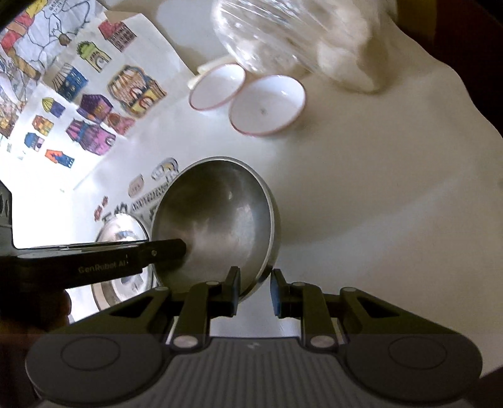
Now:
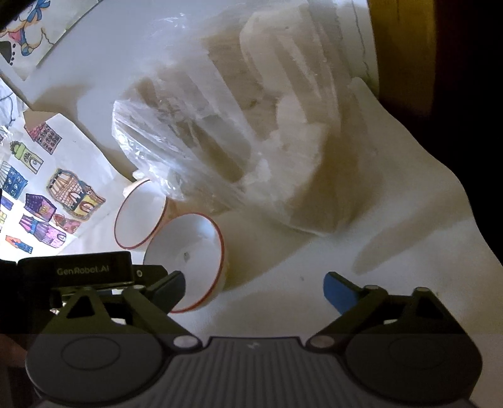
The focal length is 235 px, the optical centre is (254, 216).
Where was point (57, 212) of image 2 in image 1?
[112, 111]
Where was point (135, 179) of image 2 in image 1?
[199, 73]
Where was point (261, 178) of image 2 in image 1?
[338, 39]
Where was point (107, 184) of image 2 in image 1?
[172, 78]
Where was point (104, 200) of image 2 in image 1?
[165, 94]
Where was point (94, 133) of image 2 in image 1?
[170, 31]
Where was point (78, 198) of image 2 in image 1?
[139, 94]
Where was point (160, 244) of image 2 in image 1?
[244, 99]
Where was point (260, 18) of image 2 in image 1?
out of view
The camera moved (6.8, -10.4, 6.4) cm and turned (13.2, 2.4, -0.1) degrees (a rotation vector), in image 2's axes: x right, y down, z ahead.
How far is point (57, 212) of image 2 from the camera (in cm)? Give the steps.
Same point in image 1: (112, 111)
Lens distortion: too large to triangulate
Depth ~ 29.8 cm
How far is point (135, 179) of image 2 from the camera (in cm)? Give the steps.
Same point in image 1: (199, 73)
Lens distortion: too large to triangulate
Depth ~ 31.1 cm
